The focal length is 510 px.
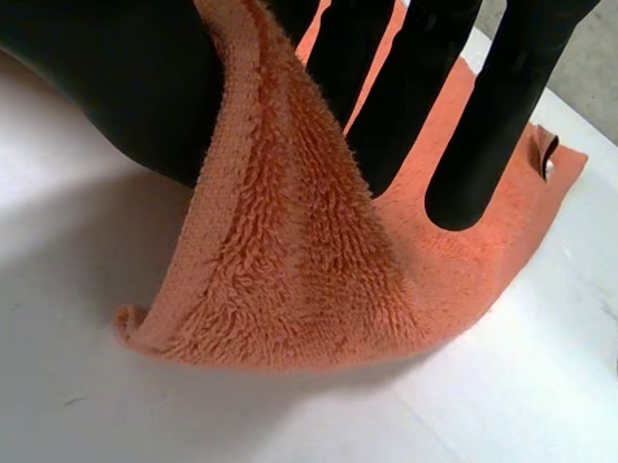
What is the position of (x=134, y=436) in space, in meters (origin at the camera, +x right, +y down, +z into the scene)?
(-0.037, 0.043, 0.108)

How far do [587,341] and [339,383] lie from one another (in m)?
0.148

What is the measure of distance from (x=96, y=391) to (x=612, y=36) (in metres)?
0.617

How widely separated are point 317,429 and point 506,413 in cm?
7.8

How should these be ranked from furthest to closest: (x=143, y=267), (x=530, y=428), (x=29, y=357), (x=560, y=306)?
(x=560, y=306), (x=530, y=428), (x=143, y=267), (x=29, y=357)

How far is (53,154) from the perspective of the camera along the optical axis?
0.471ft

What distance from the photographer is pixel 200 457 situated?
11.3 cm

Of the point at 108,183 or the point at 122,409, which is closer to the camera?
the point at 122,409

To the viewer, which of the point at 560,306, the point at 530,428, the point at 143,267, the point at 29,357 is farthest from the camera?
the point at 560,306

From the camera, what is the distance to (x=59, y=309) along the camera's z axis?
4.60 inches

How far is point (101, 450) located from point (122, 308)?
33 millimetres

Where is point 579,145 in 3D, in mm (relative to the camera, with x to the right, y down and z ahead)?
(252, -80, 476)

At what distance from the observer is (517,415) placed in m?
0.176

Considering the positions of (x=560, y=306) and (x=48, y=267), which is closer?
(x=48, y=267)

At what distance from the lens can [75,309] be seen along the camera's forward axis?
0.119 metres

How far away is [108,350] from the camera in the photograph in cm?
11.6

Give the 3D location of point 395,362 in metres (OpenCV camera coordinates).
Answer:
(0.027, 0.041, 0.162)

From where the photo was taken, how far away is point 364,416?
14.2 cm

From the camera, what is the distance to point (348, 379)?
0.148 metres

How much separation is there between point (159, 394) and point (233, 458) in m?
0.022

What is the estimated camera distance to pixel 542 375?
19.9 cm

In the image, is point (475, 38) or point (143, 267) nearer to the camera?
point (143, 267)

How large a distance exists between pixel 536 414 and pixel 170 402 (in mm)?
132
